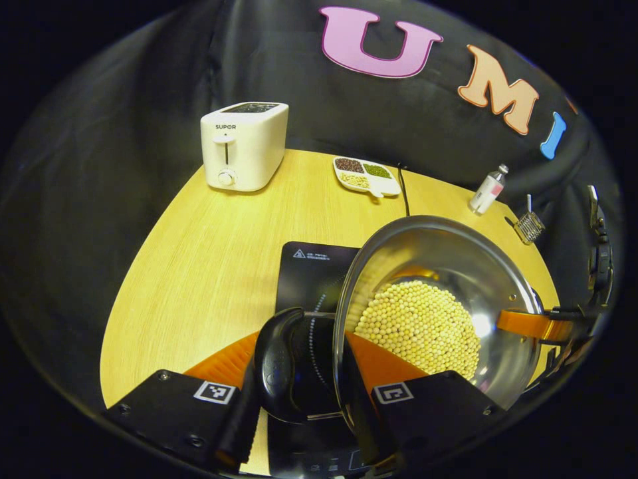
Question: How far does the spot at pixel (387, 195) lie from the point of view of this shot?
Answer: About 440 mm

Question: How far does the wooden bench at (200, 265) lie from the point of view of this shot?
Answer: About 248 mm

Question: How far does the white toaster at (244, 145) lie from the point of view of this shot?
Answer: About 289 mm

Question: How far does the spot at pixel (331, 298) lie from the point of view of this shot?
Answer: About 207 mm

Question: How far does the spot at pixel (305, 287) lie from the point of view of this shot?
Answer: About 211 mm

